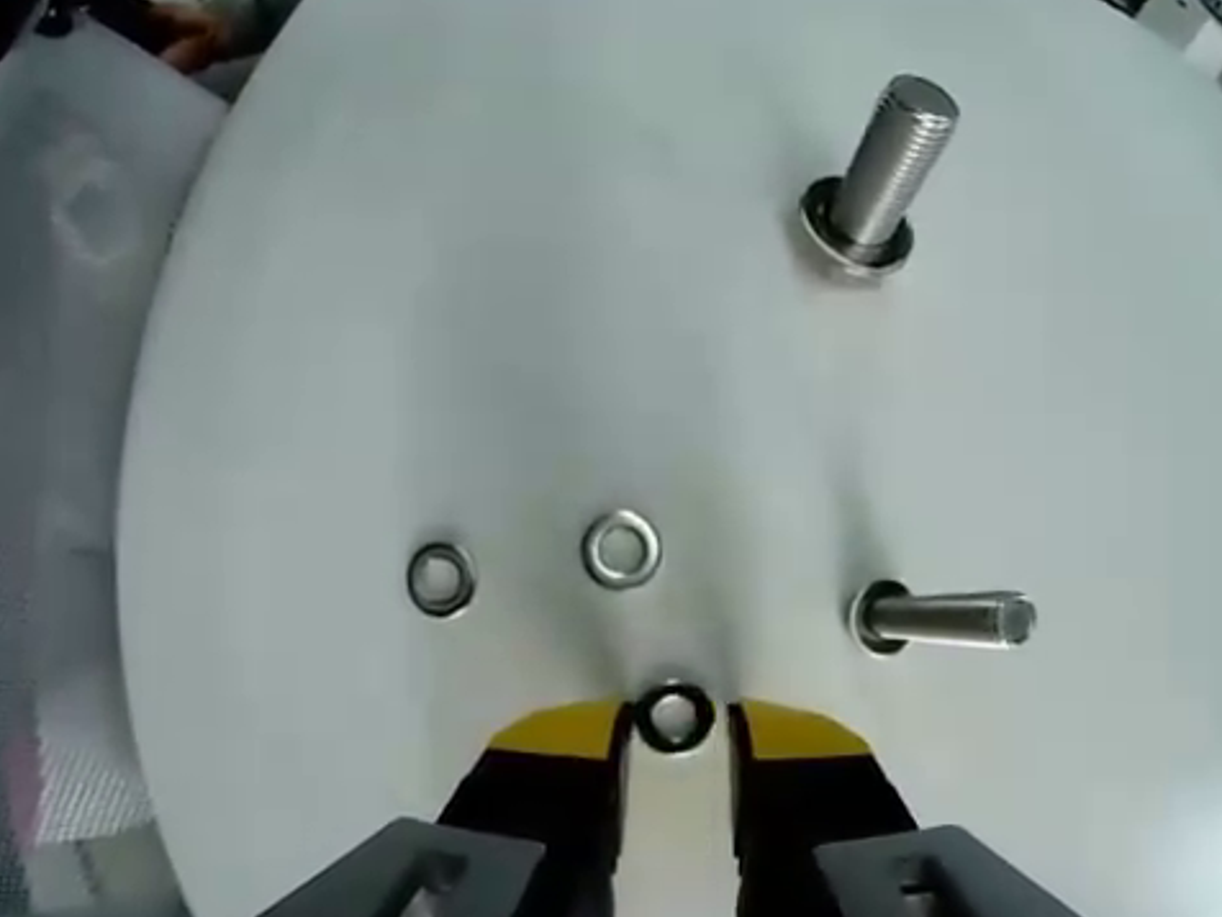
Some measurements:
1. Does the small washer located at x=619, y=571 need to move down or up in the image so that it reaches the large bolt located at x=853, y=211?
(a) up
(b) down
a
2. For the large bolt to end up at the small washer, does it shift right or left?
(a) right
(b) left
b
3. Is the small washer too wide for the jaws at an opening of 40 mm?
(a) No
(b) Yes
a
